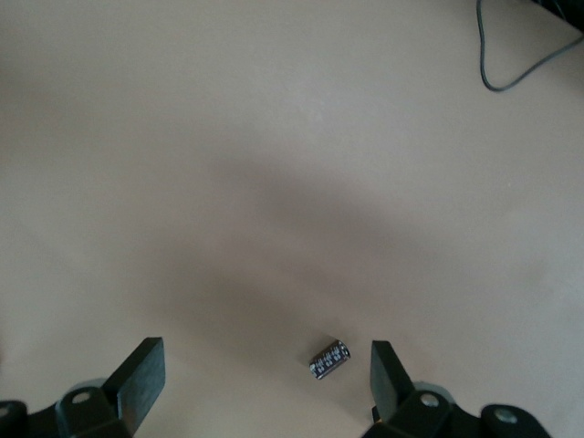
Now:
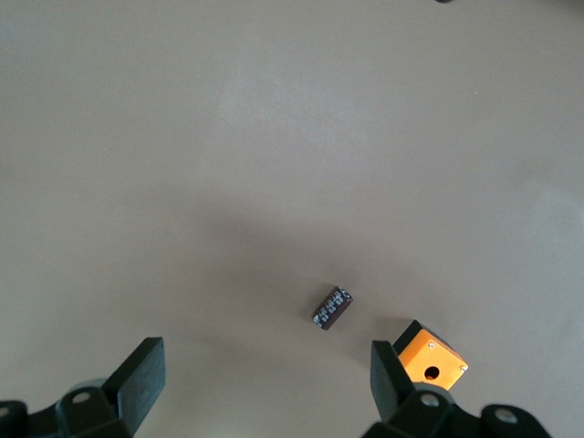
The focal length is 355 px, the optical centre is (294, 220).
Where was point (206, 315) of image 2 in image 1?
[212, 342]
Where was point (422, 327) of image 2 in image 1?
hidden
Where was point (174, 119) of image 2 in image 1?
[210, 161]
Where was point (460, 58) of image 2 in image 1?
[501, 148]
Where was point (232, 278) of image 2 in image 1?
[240, 315]
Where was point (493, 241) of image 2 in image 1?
[498, 327]
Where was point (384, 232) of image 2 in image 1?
[393, 299]
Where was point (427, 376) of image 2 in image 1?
out of view
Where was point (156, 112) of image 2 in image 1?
[194, 151]
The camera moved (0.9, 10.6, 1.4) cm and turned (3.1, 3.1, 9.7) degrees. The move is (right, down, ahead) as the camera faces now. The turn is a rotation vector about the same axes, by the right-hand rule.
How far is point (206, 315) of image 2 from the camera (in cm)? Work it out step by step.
In image 1: (212, 342)
Lens distortion: small
Without the rotation = (212, 342) rotated by (-3.1, -3.1, -9.7) degrees = (214, 380)
Parallax in y = 380 - 315 = 65 px
Pixels from centre = 380 - 220 = 160 px
Depth = (focal length × move down - pixels from centre × move ahead) / parallax = (355 × 10.6 - 160 × 1.4) / 65 = (3763 - 224) / 65 = 3539 / 65 = 54.4 cm
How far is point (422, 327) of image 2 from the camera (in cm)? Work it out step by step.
In image 1: hidden, so can't triangulate
Depth ≈ 51.9 cm
